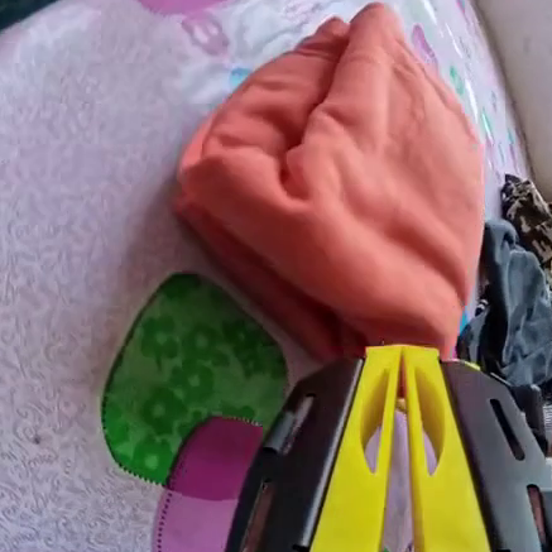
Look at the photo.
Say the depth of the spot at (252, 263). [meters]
roughly 0.253 meters

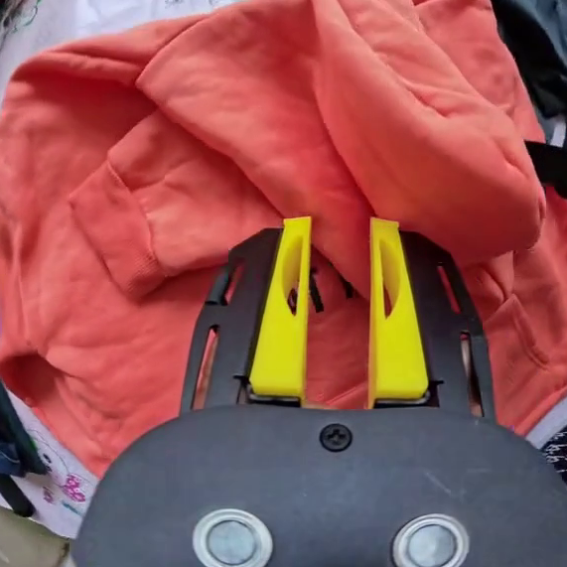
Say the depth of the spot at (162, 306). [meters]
roughly 0.246 meters

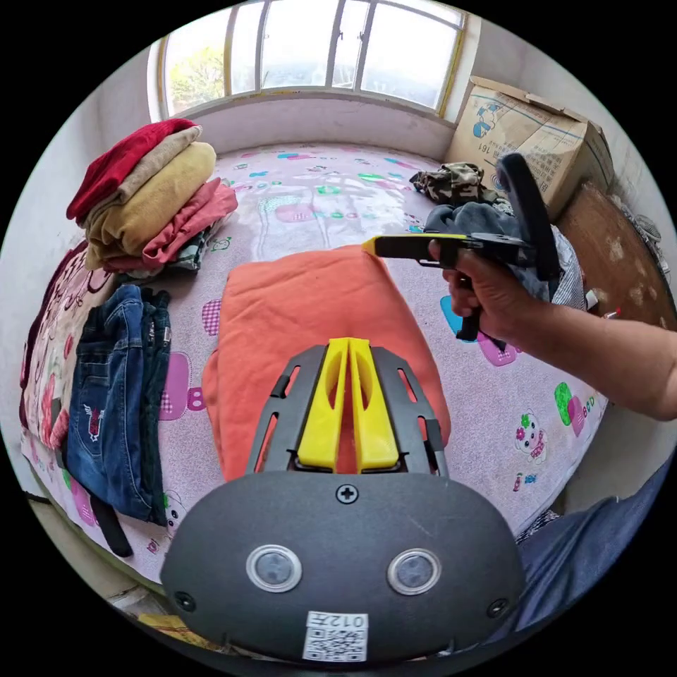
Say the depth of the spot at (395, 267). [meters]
roughly 0.481 meters

